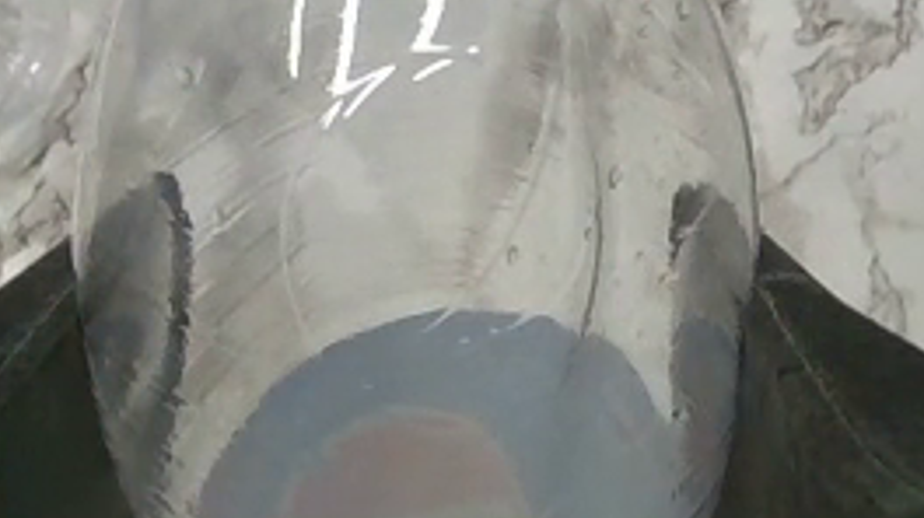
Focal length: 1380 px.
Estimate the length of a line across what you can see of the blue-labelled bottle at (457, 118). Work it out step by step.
Actual size ≈ 5.1 cm
Edges: (96, 118), (740, 118)
Size in pixels = 740 − 96 = 644 px
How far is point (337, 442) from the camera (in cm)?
9.6
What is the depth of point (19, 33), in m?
0.450
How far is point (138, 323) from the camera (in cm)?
10.1
